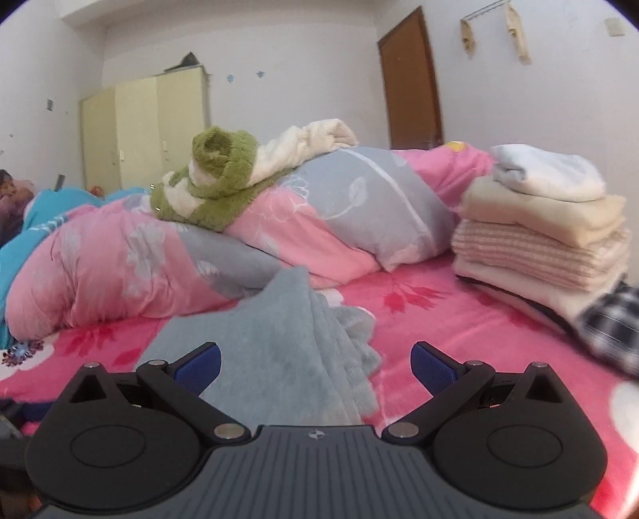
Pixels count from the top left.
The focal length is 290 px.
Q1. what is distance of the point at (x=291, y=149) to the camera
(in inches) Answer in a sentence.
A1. The point at (x=291, y=149) appears at a camera distance of 22.0 in.

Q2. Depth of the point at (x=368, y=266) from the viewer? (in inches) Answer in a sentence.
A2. In camera coordinates, the point at (x=368, y=266) has a depth of 23.2 in.

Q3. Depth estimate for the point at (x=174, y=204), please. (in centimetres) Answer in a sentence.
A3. Measured from the camera, the point at (x=174, y=204) is 50.7 cm away.

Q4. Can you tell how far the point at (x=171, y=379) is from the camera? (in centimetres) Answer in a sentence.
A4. Along the camera's viewing axis, the point at (x=171, y=379) is 7.7 cm out.

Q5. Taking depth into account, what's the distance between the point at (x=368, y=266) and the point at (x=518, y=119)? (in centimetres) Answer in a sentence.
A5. The segment joining the point at (x=368, y=266) and the point at (x=518, y=119) has a length of 131.5 cm.

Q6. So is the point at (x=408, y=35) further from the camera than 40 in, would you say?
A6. Yes

